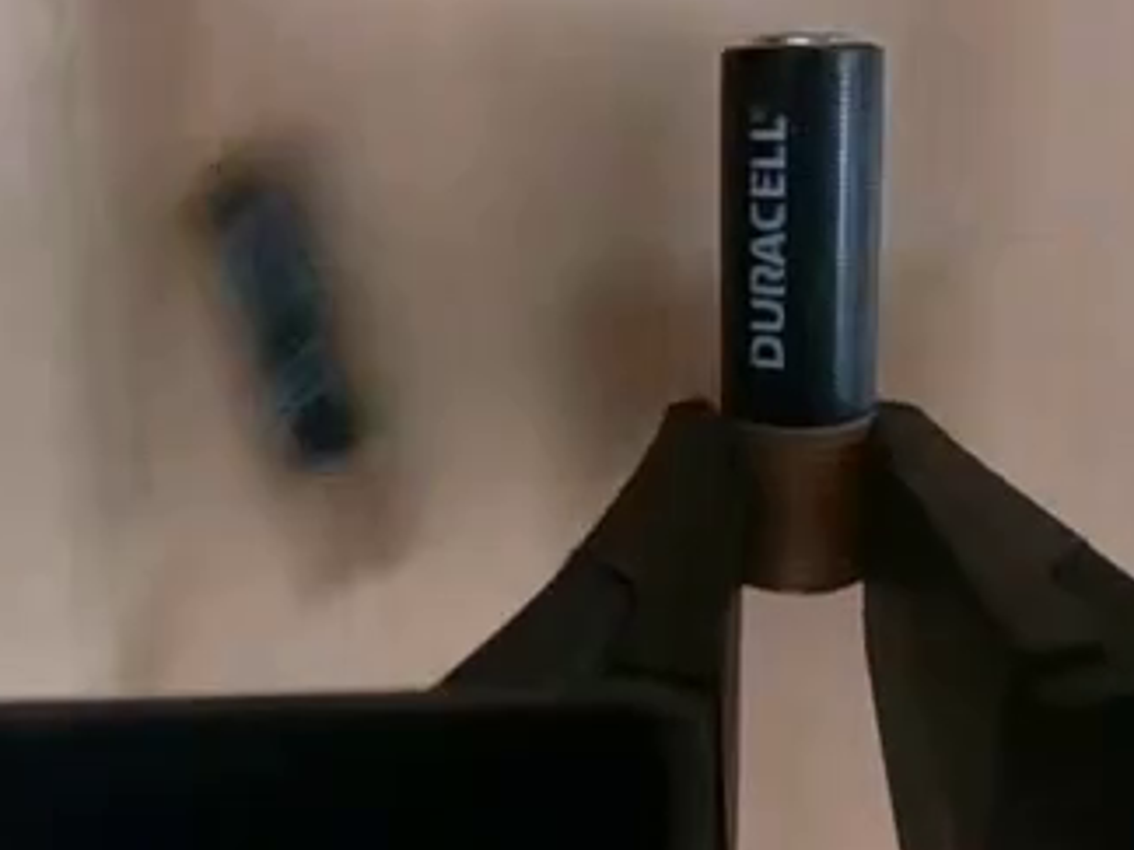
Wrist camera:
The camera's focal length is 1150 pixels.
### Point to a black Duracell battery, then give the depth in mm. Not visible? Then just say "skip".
(799,260), 95 mm

